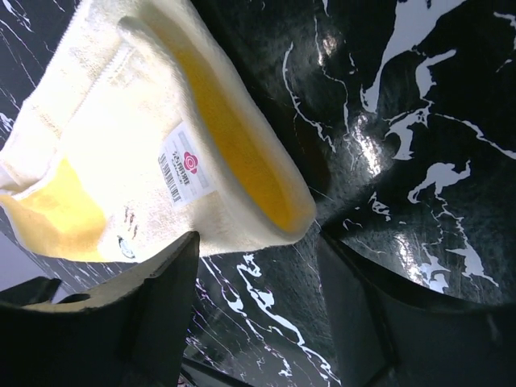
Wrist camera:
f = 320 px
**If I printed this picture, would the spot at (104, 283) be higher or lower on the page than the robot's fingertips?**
Lower.

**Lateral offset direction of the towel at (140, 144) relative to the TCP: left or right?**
Left.

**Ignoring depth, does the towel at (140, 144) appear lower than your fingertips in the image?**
No.

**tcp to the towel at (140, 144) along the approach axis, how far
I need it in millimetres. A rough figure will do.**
43 millimetres.

